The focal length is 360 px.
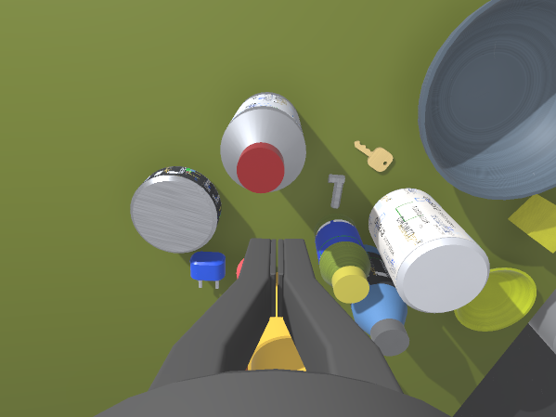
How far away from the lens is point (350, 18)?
30.5 centimetres

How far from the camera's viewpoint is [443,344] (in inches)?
18.13

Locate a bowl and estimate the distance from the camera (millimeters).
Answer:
(504, 97), 327 millimeters

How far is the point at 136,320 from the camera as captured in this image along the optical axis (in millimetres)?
447

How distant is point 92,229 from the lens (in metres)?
0.392

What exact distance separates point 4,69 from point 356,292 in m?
0.372

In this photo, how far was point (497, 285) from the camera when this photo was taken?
1.365 feet

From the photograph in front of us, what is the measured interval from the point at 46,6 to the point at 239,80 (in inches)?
6.73

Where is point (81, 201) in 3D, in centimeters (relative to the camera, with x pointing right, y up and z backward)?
(-20.9, 0.8, -37.8)

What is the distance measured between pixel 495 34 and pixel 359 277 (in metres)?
0.233

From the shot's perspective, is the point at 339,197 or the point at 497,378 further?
the point at 497,378

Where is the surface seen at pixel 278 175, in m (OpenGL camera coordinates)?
(0.000, 0.020, -0.224)

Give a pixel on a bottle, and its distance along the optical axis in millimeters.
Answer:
(264, 144), 224 millimeters

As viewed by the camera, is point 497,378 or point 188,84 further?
point 497,378

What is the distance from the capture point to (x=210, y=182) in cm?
36.1

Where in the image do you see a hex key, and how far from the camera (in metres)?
(336,188), 0.362 metres

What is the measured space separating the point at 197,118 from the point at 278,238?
15.2 centimetres

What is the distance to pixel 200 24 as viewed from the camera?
307 mm

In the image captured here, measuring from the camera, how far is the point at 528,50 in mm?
309

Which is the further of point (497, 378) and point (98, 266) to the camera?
point (497, 378)

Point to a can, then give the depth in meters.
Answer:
(427, 252), 0.274 meters
